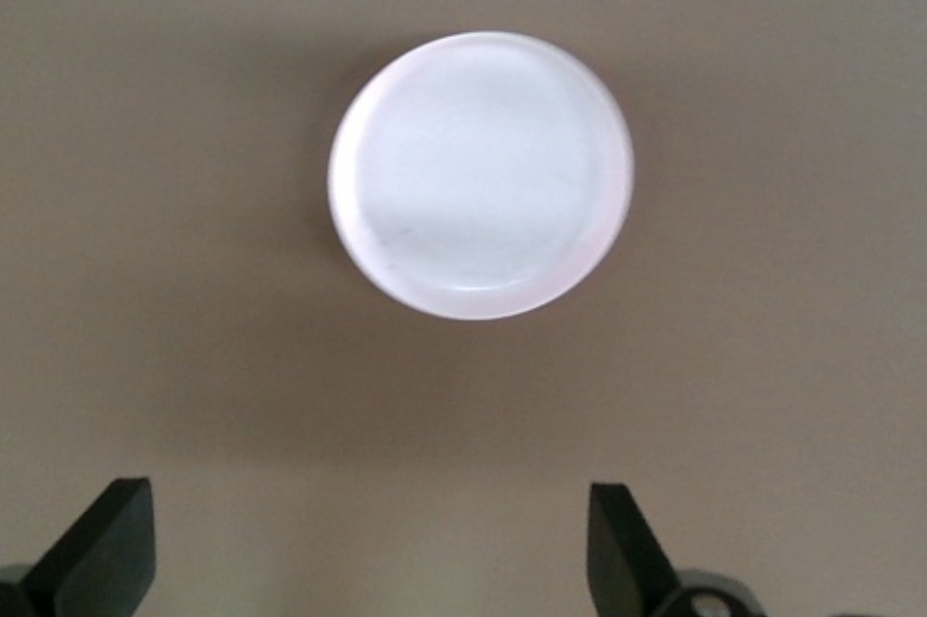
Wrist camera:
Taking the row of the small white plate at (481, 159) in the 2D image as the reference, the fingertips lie below it.
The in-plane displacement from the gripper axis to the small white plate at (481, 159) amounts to 48 mm to the right and 69 mm up.
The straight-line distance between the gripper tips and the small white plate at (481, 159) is 327 mm.
